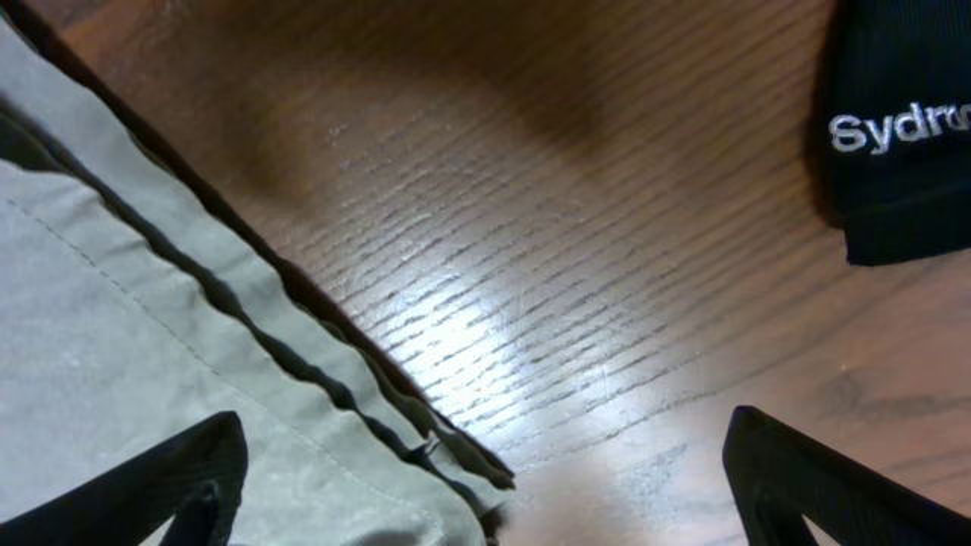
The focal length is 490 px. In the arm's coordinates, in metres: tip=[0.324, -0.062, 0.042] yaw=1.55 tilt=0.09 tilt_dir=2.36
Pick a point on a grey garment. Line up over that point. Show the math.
Grey garment: at (55, 111)
Where the gripper would land: (470, 322)
Error right in the picture ~ -0.100 m
Error up in the picture ~ 0.060 m
Picture right, in the arm's axes = (cos(yaw), sin(yaw)) = (cos(1.55), sin(1.55)) = (0.021, 1.000)
Picture up, in the arm's axes = (-sin(yaw), cos(yaw)) = (-1.000, 0.021)
Move = error right * picture right + error up * picture up = -0.100 * (0.021, 1.000) + 0.060 * (-1.000, 0.021) = (-0.062, -0.099) m
Target = tip + move = (0.324, -0.062) + (-0.062, -0.099) = (0.262, -0.161) m
Length of the move = sqrt((-0.062)**2 + (-0.099)**2) = 0.117 m
Lined up already (within 0.02 m)? 0.117 >= 0.02, so no
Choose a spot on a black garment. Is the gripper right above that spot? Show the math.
Black garment: at (895, 123)
Where the gripper would land: (470, 322)
Error right in the picture ~ 0.106 m
Error up in the picture ~ 0.058 m
Picture right, in the arm's axes = (cos(yaw), sin(yaw)) = (cos(1.55), sin(1.55)) = (0.021, 1.000)
Picture up, in the arm's axes = (-sin(yaw), cos(yaw)) = (-1.000, 0.021)
Move = error right * picture right + error up * picture up = 0.106 * (0.021, 1.000) + 0.058 * (-1.000, 0.021) = (-0.056, 0.107) m
Target = tip + move = (0.324, -0.062) + (-0.056, 0.107) = (0.268, 0.045) m
Length of the move = sqrt((-0.056)**2 + 0.107**2) = 0.121 m
Lined up (within 0.02 m)? 0.121 >= 0.02, so no
